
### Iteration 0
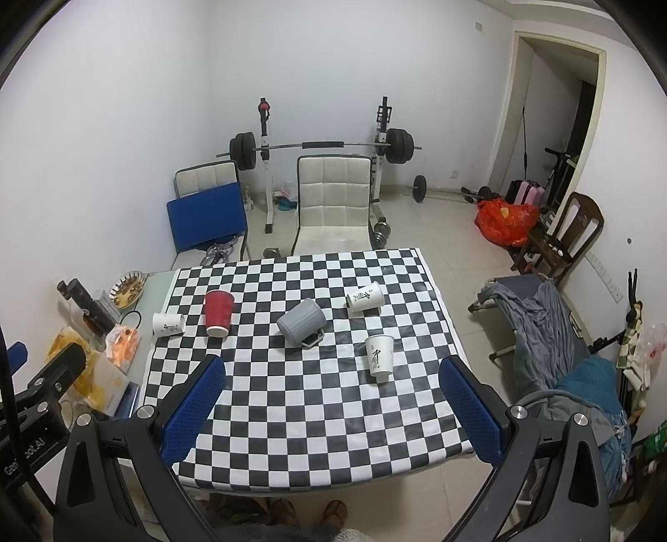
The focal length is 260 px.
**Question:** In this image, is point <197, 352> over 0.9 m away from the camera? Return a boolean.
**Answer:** false

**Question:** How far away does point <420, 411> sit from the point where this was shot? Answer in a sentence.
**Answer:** From the viewpoint of this photo, point <420, 411> is 0.54 m away.

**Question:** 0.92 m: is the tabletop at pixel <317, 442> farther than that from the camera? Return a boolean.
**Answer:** false


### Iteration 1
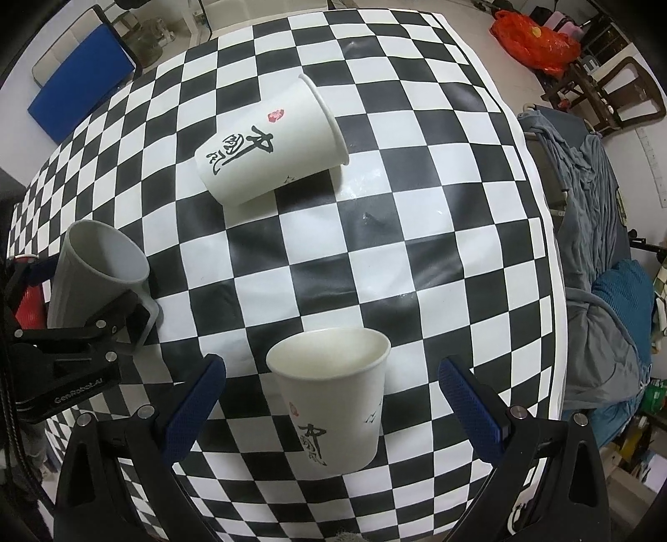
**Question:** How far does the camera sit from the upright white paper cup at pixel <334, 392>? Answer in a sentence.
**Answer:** The camera sees the upright white paper cup at pixel <334, 392> at a depth of 0.12 m.

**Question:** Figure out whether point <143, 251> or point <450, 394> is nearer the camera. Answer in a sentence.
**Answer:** When point <450, 394> and point <143, 251> are compared by distance to the camera, the closer is point <450, 394>.


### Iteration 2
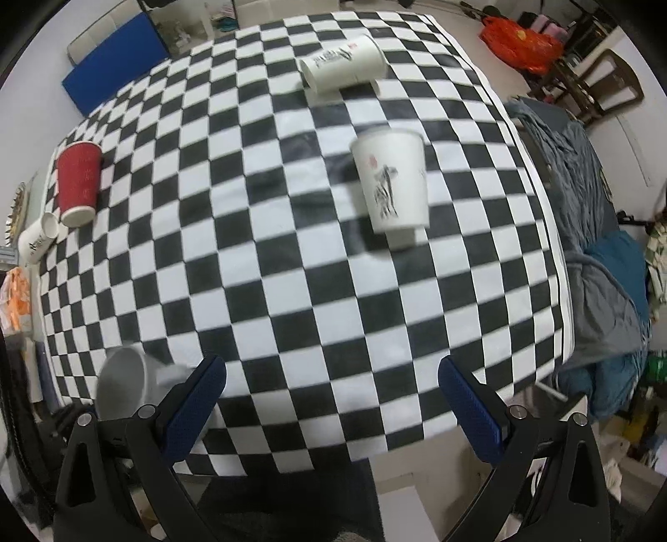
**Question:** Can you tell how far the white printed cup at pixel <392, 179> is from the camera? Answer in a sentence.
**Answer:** From the viewpoint of this photo, the white printed cup at pixel <392, 179> is 0.20 m away.

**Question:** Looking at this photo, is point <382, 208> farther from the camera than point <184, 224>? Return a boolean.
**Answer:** false

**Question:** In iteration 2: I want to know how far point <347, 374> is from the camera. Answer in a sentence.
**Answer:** Point <347, 374> sits 0.25 m from the camera.


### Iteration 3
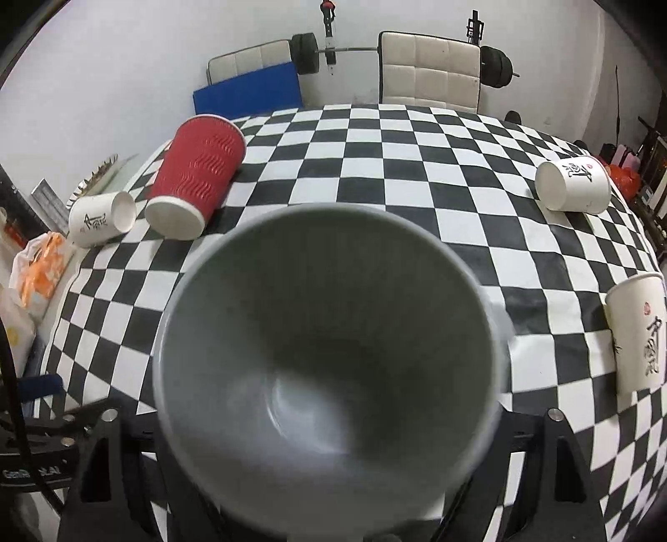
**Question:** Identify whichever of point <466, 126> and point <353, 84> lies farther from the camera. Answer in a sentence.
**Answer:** Comparing point <466, 126> with point <353, 84>, the object at greater depth is point <353, 84>.

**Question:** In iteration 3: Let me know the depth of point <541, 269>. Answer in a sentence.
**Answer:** Along the camera's viewing axis, point <541, 269> is 0.17 m out.

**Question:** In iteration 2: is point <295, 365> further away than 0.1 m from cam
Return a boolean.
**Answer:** true


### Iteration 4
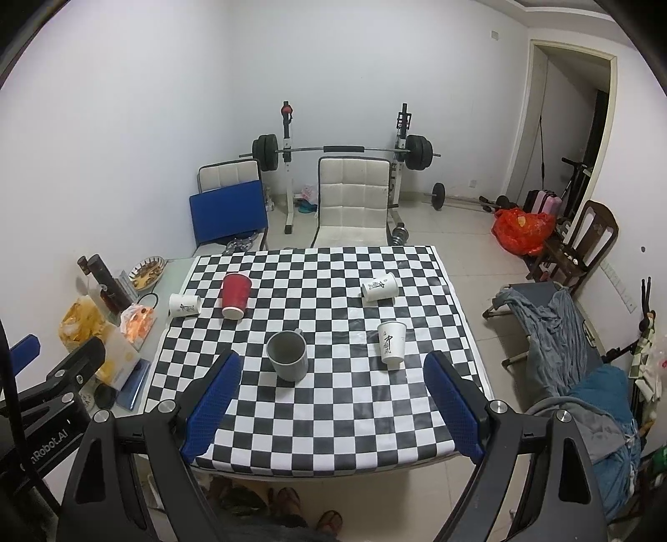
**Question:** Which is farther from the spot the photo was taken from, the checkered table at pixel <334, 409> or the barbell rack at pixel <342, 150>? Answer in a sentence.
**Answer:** Of the two, the checkered table at pixel <334, 409> and the barbell rack at pixel <342, 150>, the farther is the barbell rack.

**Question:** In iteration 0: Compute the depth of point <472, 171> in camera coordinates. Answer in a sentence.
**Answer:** From the lens, point <472, 171> is about 2.60 m away.

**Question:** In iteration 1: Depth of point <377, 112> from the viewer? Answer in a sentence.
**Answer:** The camera sees point <377, 112> at a depth of 0.19 m.

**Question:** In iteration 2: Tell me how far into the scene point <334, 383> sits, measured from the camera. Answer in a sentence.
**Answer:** The z-distance from the camera to point <334, 383> is 0.25 m.

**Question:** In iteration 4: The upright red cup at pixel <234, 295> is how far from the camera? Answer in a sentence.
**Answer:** The upright red cup at pixel <234, 295> sits 0.67 m from the camera.

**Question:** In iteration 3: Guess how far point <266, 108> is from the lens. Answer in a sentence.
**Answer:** From the look of it, point <266, 108> is 0.86 m from the camera.

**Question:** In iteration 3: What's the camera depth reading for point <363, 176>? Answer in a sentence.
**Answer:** The camera sees point <363, 176> at a depth of 0.24 m.

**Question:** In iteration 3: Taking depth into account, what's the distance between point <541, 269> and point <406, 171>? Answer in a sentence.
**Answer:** A string stretched from point <541, 269> to point <406, 171> would measure 0.16 m.

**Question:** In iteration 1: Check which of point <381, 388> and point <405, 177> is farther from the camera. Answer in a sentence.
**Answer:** Between point <381, 388> and point <405, 177>, the greater distance from the camera belongs to point <405, 177>.

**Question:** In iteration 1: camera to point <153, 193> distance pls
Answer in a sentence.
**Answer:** The z-distance from the camera to point <153, 193> is 0.19 m.

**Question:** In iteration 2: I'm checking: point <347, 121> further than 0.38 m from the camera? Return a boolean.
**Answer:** false

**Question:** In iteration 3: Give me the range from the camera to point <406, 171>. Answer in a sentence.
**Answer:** The scene depth at point <406, 171> is 0.24 m.

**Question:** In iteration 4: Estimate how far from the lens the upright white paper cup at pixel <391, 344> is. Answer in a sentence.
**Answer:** From the lens, the upright white paper cup at pixel <391, 344> is about 0.58 m away.

